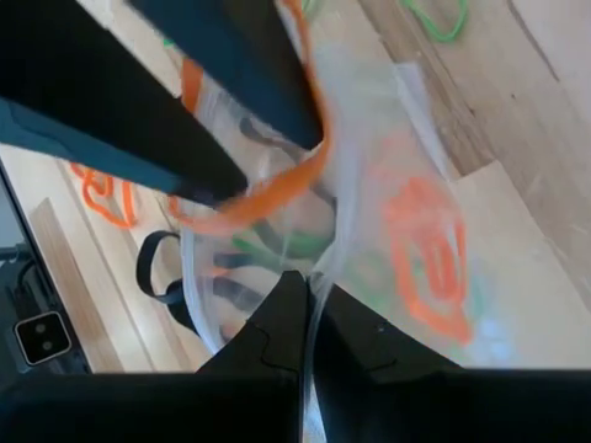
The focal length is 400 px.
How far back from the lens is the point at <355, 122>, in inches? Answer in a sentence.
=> Along the camera's viewing axis, the point at <355, 122> is 9.2 inches out.
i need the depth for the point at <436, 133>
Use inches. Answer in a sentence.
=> The distance between the camera and the point at <436, 133> comes out to 8.6 inches.
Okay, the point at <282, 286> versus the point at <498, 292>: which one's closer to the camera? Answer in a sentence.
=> Weighing the point at <282, 286> against the point at <498, 292> for camera distance, the nearer is the point at <282, 286>.
